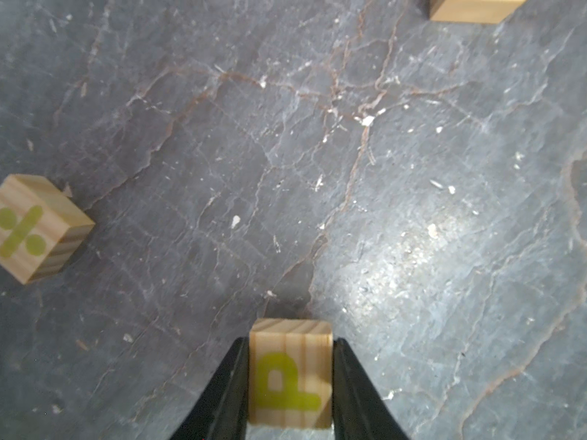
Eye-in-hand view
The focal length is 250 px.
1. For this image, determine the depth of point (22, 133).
approx. 10.5 cm
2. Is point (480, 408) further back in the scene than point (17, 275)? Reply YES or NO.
YES
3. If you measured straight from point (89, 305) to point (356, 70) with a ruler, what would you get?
approx. 15.5 cm
